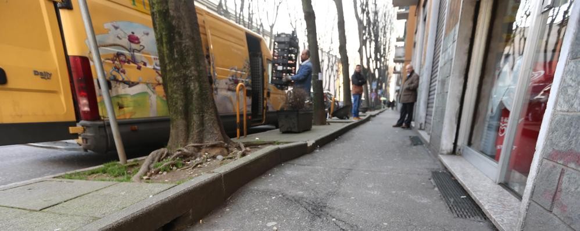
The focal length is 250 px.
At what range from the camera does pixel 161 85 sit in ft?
12.9

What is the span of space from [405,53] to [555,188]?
752 inches

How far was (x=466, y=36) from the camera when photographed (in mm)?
3475

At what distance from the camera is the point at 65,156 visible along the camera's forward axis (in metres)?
4.17

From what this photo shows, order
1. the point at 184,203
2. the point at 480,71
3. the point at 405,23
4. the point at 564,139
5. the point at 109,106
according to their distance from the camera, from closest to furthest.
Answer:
1. the point at 564,139
2. the point at 184,203
3. the point at 109,106
4. the point at 480,71
5. the point at 405,23

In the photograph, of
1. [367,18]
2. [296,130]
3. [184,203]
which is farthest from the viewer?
[367,18]

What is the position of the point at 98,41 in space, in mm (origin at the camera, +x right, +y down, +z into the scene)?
(-2441, -941, 3152)

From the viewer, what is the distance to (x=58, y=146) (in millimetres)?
3602

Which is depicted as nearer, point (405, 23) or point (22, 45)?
point (22, 45)

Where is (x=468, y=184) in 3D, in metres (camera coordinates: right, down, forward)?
(1.83, 0.71, 2.53)

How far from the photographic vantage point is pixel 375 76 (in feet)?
84.9

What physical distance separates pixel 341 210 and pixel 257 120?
4377 millimetres

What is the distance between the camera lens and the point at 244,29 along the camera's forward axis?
575cm

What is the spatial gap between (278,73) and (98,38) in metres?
5.29

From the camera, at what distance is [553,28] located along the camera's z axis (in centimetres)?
210

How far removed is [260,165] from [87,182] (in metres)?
1.72

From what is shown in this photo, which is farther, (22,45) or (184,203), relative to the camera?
(22,45)

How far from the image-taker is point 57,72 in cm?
308

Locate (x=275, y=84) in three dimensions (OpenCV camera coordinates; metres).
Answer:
(-0.43, -0.90, 7.21)

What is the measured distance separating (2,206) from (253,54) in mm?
5137

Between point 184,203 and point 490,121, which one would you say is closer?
point 184,203

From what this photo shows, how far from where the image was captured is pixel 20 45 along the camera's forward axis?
2.87 meters

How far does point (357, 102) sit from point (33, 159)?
9.31 metres
